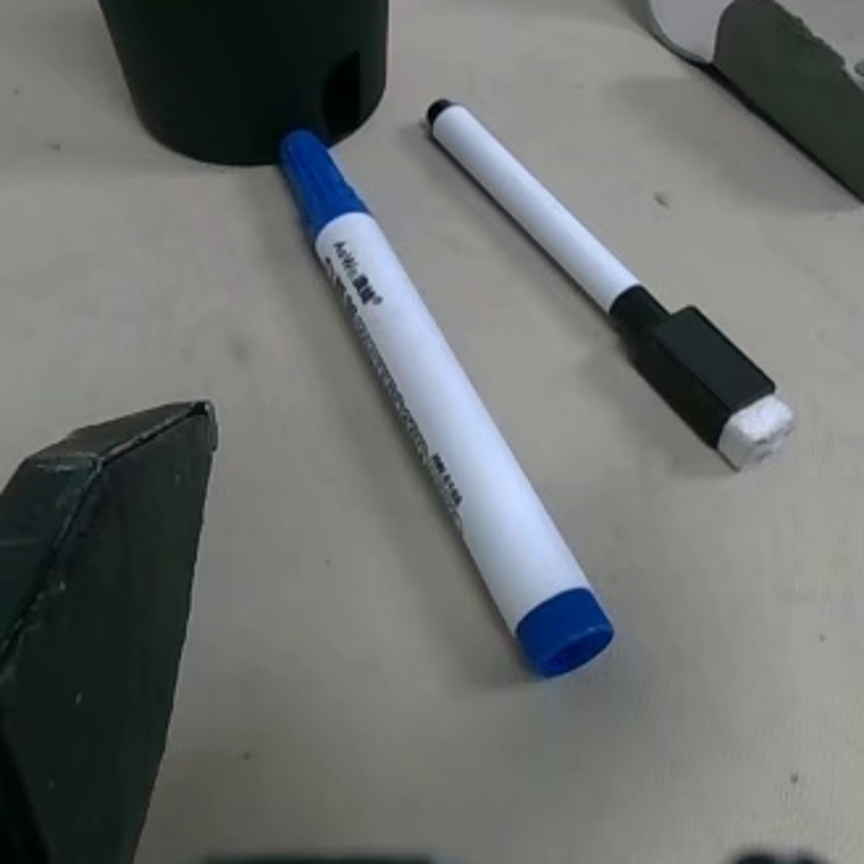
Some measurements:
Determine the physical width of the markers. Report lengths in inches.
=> About 0.5 in, judging by the image.
